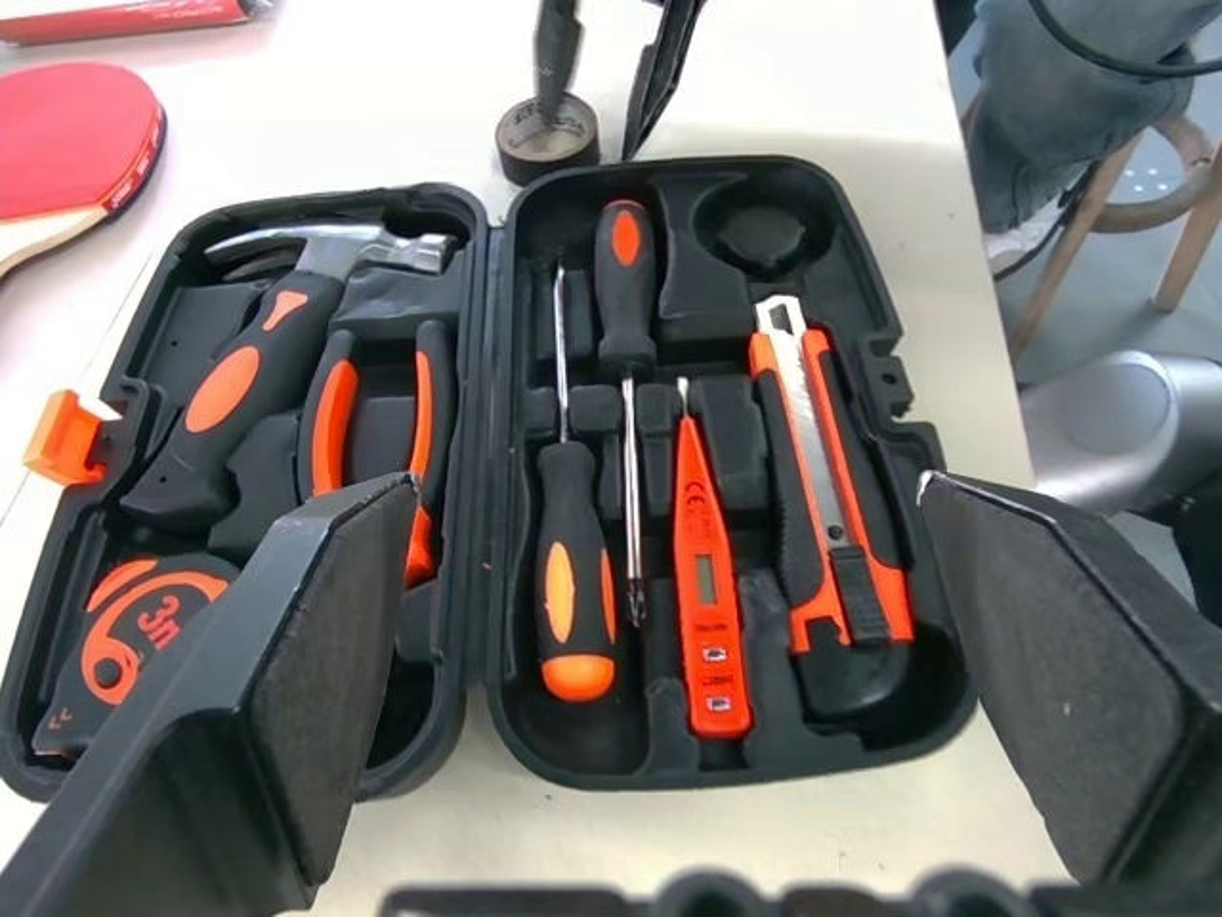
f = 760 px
the orange tester @ x=703, y=610 broader than 1.3 inches Answer: No.
depth of the knife @ x=827, y=518 Answer: Around 9.2 inches.
Guess how far the orange tester @ x=703, y=610 is from the lens. Answer: Around 8.6 inches.
Work out how far the orange tester @ x=703, y=610 is from the knife @ x=827, y=518. Answer: Around 2.0 inches.
